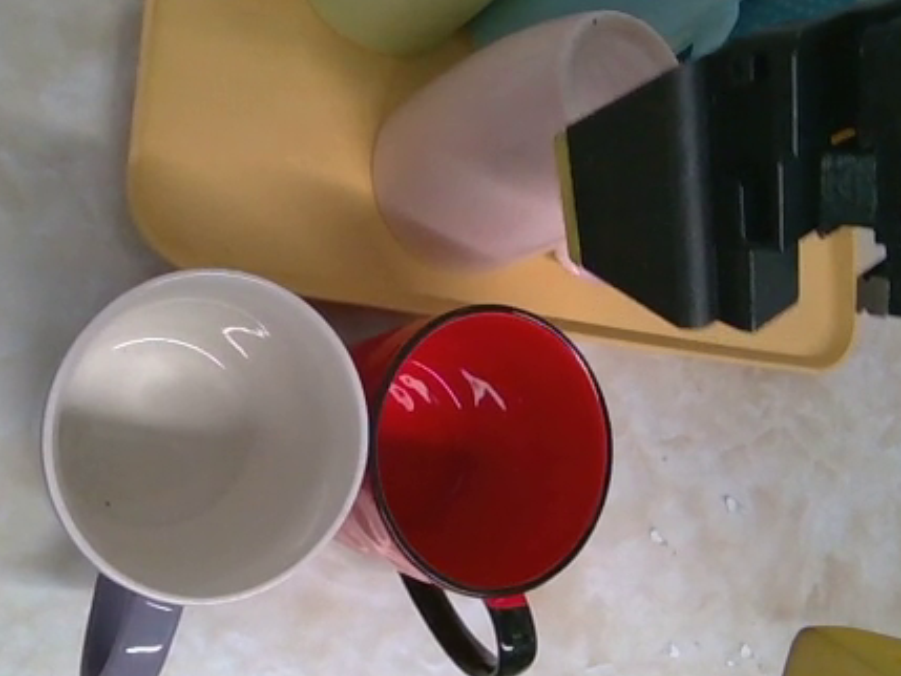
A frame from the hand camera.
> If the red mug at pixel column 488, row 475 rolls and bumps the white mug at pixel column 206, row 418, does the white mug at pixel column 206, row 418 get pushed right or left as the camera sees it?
left
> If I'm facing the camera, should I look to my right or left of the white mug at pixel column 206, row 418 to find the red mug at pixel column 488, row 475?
left
